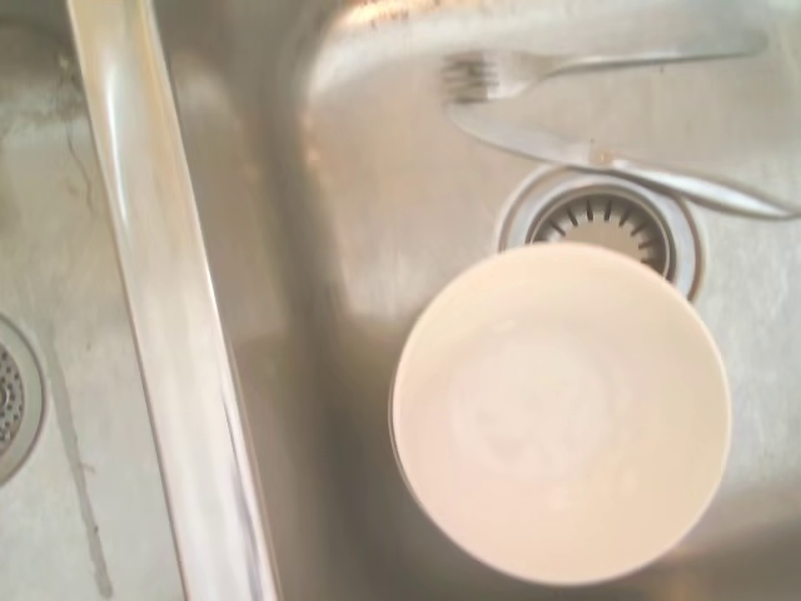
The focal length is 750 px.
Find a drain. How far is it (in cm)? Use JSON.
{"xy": [610, 222], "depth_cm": 44.9}
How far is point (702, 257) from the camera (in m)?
0.445
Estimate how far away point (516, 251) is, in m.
0.340
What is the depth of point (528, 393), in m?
0.367
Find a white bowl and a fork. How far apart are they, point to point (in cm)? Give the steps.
White bowl: pixel (558, 415), depth ≈ 36.7 cm
Fork: pixel (551, 69), depth ≈ 44.8 cm
Gap across the image ≈ 19.4 cm
Depth gap = 44.8 − 36.7 = 8.1 cm
Distance = √(gap across the image² + depth gap²) = √(19.4² + 8.1²) = 21.0 cm
